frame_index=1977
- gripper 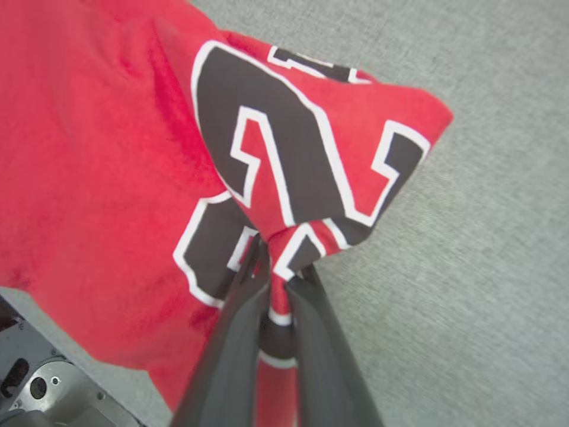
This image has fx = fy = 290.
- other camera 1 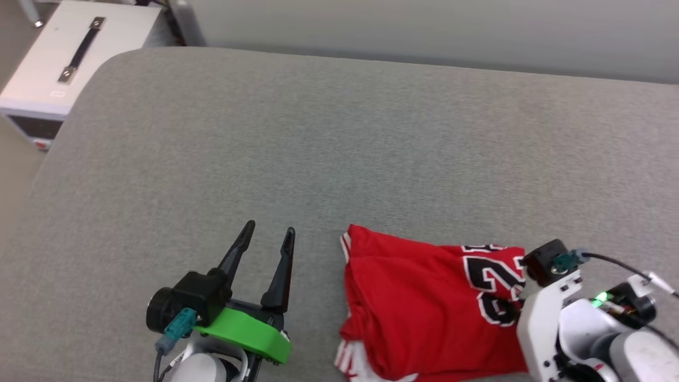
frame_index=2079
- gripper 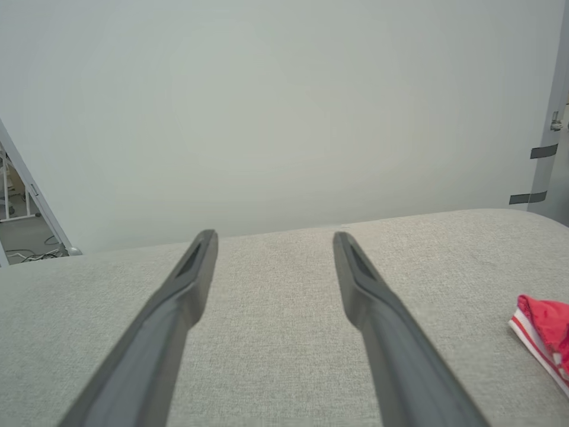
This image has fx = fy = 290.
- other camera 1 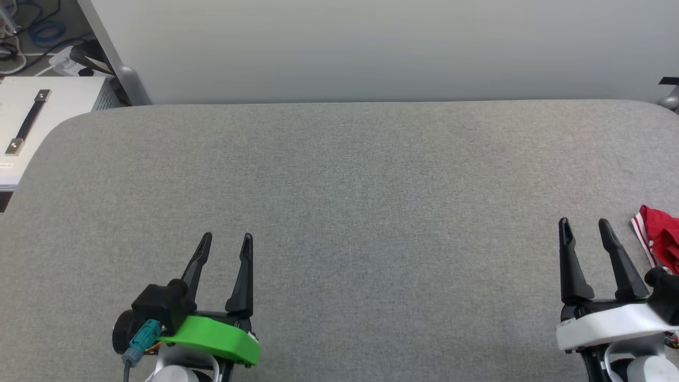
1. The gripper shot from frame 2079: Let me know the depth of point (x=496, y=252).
around 35.1 centimetres
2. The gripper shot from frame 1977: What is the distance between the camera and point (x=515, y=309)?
around 12.8 centimetres
